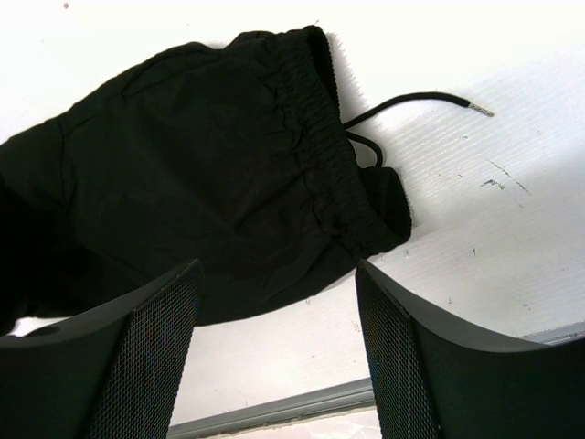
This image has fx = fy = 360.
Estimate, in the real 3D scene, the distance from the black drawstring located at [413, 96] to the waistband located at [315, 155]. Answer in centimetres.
approx. 8.3 centimetres

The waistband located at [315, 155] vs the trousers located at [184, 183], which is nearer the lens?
the waistband

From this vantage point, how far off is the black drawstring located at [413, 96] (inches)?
approx. 10.1 inches

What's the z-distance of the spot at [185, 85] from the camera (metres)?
approx. 0.286 metres

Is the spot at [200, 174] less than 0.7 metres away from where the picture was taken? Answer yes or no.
yes

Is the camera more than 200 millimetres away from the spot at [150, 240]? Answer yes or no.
yes

